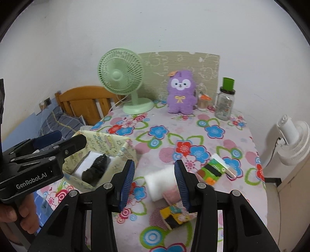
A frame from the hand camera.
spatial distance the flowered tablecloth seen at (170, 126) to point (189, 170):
0.214 m
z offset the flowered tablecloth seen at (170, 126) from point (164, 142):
0.070 m
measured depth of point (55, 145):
0.094 m
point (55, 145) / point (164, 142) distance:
0.339 m
